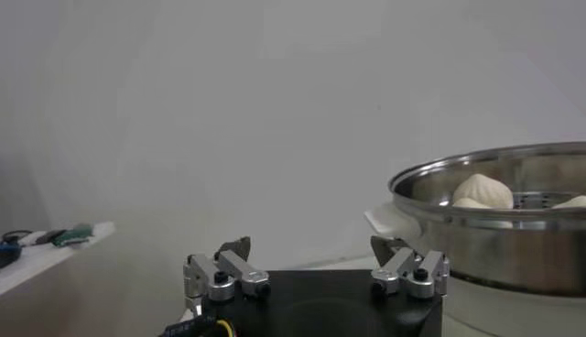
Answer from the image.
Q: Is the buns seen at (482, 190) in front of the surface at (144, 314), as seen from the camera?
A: Yep
